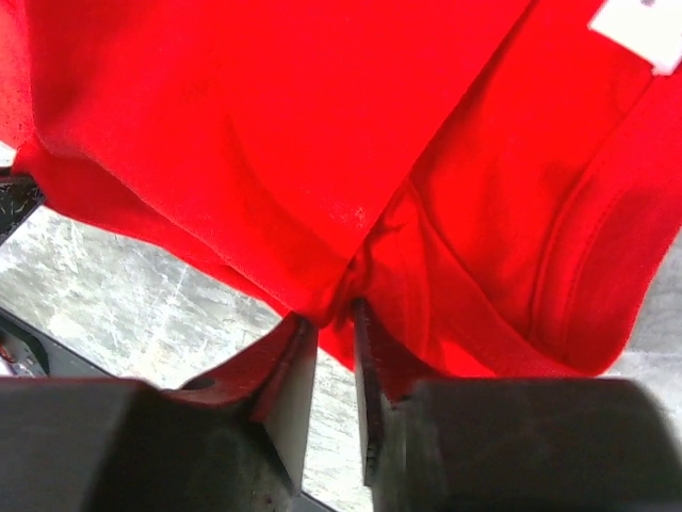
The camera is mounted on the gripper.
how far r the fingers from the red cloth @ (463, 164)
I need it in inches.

around 2.6 inches

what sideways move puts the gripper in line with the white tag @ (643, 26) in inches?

right 2.2 inches

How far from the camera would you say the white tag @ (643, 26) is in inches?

around 2.7 inches

